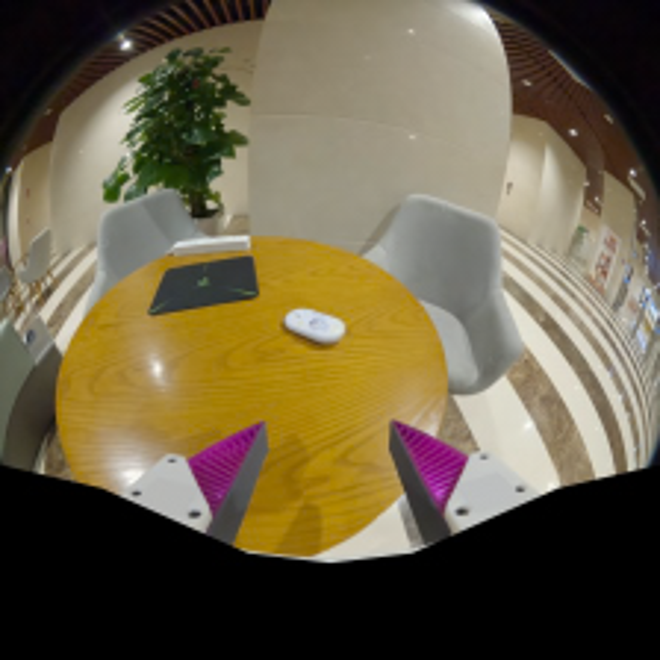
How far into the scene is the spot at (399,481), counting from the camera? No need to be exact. 0.25 m
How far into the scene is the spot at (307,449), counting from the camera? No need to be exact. 0.28 m
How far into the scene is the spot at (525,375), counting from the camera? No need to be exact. 1.51 m
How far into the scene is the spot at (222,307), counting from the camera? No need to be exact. 0.47 m
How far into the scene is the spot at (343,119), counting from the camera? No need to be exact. 0.82 m
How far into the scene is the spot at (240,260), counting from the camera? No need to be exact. 0.61 m
